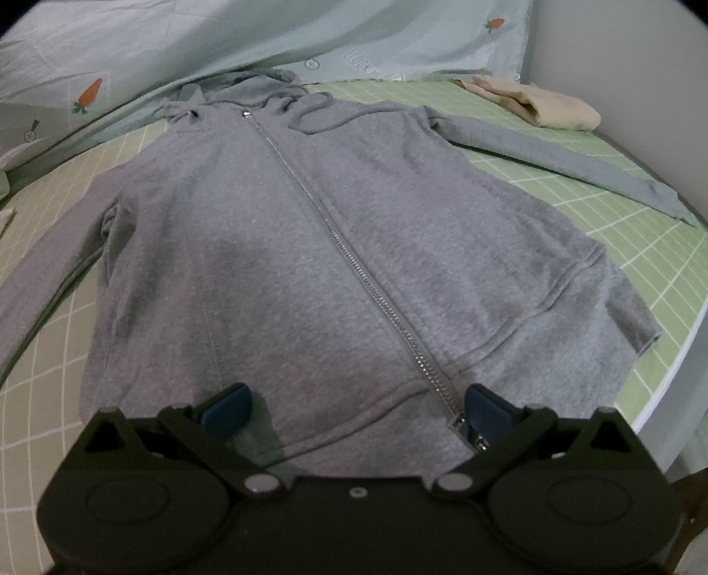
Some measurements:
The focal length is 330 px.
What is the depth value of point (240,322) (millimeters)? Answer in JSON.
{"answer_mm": 147}
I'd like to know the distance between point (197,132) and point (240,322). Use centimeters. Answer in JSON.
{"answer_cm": 26.5}
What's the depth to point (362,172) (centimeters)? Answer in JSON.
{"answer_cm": 24.0}
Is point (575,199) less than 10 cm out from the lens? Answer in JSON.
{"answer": false}
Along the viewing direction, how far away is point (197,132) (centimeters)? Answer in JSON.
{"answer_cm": 28.2}
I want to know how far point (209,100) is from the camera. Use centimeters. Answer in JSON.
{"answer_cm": 37.8}
